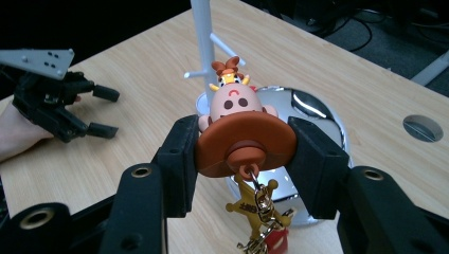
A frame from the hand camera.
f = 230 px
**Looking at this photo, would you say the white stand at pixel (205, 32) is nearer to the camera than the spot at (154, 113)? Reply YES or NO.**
YES

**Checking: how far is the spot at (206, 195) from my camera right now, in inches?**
The depth is 11.8in.

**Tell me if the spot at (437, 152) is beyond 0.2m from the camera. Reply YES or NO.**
YES

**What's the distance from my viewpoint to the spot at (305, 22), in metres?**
The depth is 1.516m.

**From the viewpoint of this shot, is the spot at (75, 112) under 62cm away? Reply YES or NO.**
YES

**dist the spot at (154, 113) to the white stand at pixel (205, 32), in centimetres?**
17.9cm or so.

